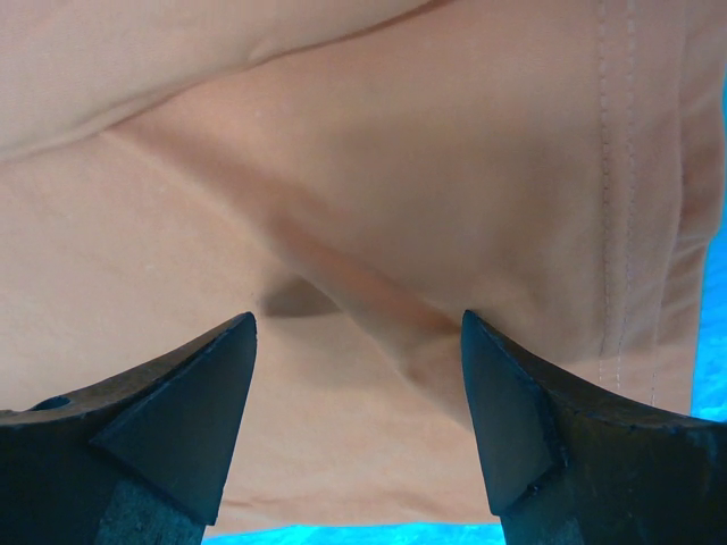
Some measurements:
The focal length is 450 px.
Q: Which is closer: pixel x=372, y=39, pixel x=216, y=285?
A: pixel x=372, y=39
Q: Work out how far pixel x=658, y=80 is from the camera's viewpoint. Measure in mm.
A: 106mm
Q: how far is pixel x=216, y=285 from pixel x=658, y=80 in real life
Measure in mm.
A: 142mm
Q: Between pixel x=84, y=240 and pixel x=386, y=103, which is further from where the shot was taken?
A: pixel x=84, y=240
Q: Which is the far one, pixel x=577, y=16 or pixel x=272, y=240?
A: pixel x=272, y=240
